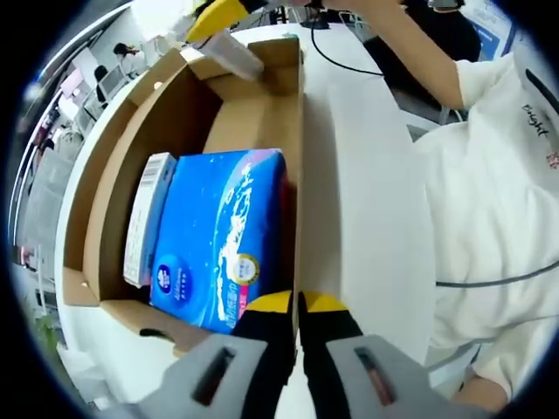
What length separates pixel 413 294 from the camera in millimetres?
139

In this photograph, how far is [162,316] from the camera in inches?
3.68

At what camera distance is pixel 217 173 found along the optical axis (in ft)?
0.420

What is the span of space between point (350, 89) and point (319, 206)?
0.205 m

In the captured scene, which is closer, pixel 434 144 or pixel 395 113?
pixel 434 144

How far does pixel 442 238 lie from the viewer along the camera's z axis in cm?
14.8

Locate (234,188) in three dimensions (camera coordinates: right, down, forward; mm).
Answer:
(-39, -16, 122)

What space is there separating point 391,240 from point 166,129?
0.265 metres

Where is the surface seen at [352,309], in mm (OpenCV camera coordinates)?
(55, 88, 143)

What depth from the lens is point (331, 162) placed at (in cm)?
19.1

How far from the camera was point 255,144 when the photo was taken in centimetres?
20.2

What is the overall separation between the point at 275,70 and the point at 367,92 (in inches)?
5.75

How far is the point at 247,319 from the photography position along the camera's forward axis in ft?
0.245

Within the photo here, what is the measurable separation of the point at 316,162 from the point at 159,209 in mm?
162

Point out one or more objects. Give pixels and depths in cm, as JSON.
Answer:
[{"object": "open brown cardboard box", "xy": [188, 113], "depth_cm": 18.6}, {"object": "blue plastic-wrapped tissue pack", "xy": [218, 240], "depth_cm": 11.1}]

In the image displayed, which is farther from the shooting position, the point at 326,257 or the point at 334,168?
the point at 334,168

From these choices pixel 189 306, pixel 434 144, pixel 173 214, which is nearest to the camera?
pixel 189 306

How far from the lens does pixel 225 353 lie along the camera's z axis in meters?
0.052
